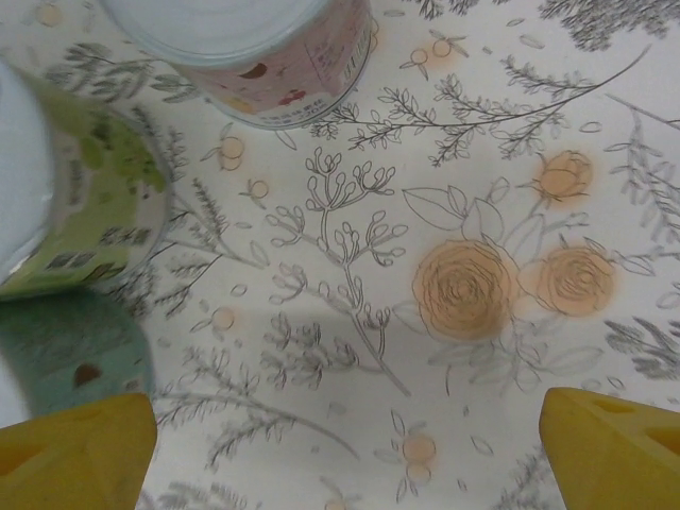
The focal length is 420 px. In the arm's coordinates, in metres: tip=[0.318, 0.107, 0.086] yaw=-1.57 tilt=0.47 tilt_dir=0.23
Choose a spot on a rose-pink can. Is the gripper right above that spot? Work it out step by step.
Rose-pink can: pixel (287, 53)
Where the gripper would land: (366, 349)
Gap right in the image ≈ -0.016 m
Gap up in the image ≈ 0.089 m
Image right, in the arm's axes = (cos(yaw), sin(yaw)) = (cos(-1.57), sin(-1.57)) = (0.001, -1.000)
Image up, in the arm's axes = (-sin(yaw), cos(yaw)) = (1.000, 0.001)
Move = gap right × image right + gap up × image up = -0.016 × (0.001, -1.000) + 0.089 × (1.000, 0.001) = (0.089, 0.016) m
Goal = tip + move = (0.318, 0.107) + (0.089, 0.016) = (0.407, 0.123) m
Distance to move = √(0.089² + 0.016²) = 0.090 m
Lined up (within 0.02 m)? 0.090 ≥ 0.02, so no
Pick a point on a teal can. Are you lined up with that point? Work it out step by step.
Teal can: pixel (64, 351)
Where the gripper would land: (366, 349)
Gap right in the image ≈ -0.095 m
Gap up in the image ≈ 0.006 m
Image right, in the arm's axes = (cos(yaw), sin(yaw)) = (cos(-1.57), sin(-1.57)) = (0.001, -1.000)
Image up, in the arm's axes = (-sin(yaw), cos(yaw)) = (1.000, 0.001)
Move = gap right × image right + gap up × image up = -0.095 × (0.001, -1.000) + 0.006 × (1.000, 0.001) = (0.006, 0.095) m
Goal = tip + move = (0.318, 0.107) + (0.006, 0.095) = (0.324, 0.202) m
Distance to move = √(0.006² + 0.095²) = 0.095 m
Lined up (within 0.02 m)? 0.095 ≥ 0.02, so no
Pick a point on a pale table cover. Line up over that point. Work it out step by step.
Pale table cover: pixel (468, 159)
Where the gripper would land: (366, 349)
Gap right in the image ≈ 0.040 m
Gap up in the image ≈ 0.072 m
Image right, in the arm's axes = (cos(yaw), sin(yaw)) = (cos(-1.57), sin(-1.57)) = (0.001, -1.000)
Image up, in the arm's axes = (-sin(yaw), cos(yaw)) = (1.000, 0.001)
Move = gap right × image right + gap up × image up = 0.040 × (0.001, -1.000) + 0.072 × (1.000, 0.001) = (0.072, -0.040) m
Goal = tip + move = (0.318, 0.107) + (0.072, -0.040) = (0.390, 0.067) m
Distance to move = √(0.072² + (-0.040)²) = 0.082 m
Lined up before moving (within 0.02 m)? 0.082 ≥ 0.02, so no
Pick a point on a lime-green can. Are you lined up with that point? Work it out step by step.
Lime-green can: pixel (96, 202)
Where the gripper would land: (366, 349)
Gap right in the image ≈ -0.079 m
Gap up in the image ≈ 0.053 m
Image right, in the arm's axes = (cos(yaw), sin(yaw)) = (cos(-1.57), sin(-1.57)) = (0.001, -1.000)
Image up, in the arm's axes = (-sin(yaw), cos(yaw)) = (1.000, 0.001)
Move = gap right × image right + gap up × image up = -0.079 × (0.001, -1.000) + 0.053 × (1.000, 0.001) = (0.053, 0.079) m
Goal = tip + move = (0.318, 0.107) + (0.053, 0.079) = (0.371, 0.186) m
Distance to move = √(0.053² + 0.079²) = 0.095 m
Lined up (within 0.02 m)? 0.095 ≥ 0.02, so no
